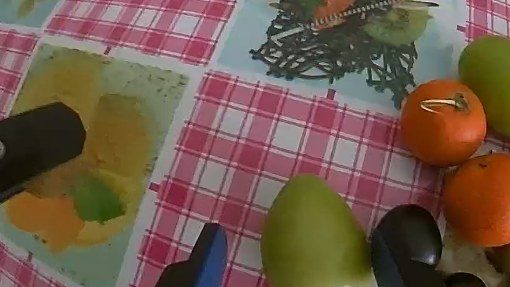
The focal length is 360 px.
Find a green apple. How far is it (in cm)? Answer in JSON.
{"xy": [315, 249], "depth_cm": 11.2}
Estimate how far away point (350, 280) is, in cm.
11.2
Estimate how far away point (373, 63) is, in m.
0.17
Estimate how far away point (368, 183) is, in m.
0.15
